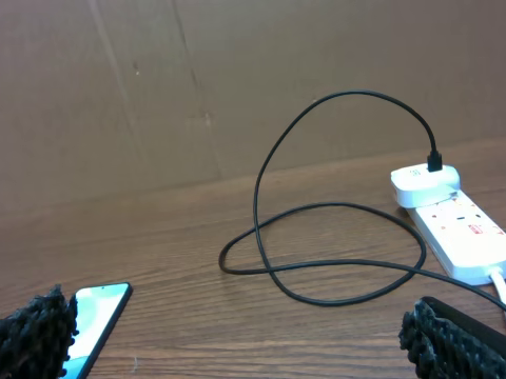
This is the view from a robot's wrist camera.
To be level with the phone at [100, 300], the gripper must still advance 23.3 centimeters.
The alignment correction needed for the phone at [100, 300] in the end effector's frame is 17.4 centimeters left and 21.3 centimeters down.
